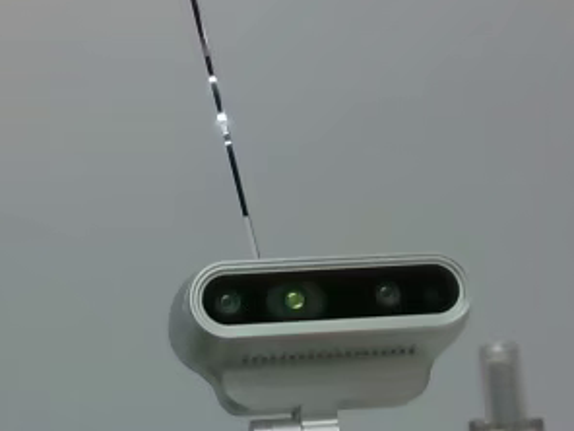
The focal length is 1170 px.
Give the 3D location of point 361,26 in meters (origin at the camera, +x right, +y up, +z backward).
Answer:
(0.052, 0.132, -0.837)

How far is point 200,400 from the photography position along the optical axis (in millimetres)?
801

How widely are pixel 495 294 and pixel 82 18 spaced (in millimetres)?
345

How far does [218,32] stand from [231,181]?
0.105 m

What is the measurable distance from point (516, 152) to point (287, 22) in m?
0.184

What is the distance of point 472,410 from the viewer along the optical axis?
81.5 centimetres

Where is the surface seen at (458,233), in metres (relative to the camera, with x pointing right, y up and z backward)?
(0.120, -0.013, -0.826)

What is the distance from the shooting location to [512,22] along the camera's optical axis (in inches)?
33.15

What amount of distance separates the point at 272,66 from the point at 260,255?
13.2 centimetres

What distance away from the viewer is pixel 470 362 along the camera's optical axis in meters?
0.818

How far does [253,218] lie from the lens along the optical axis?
2.687 feet

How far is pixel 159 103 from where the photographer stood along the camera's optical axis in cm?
82.1

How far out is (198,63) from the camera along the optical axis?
825mm

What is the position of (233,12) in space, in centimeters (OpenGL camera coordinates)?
(-3.8, 14.1, -83.3)

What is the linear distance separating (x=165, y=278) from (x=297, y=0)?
21.5 cm

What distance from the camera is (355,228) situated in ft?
2.699

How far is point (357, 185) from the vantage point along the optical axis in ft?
2.709

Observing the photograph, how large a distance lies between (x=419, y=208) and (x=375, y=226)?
0.110ft
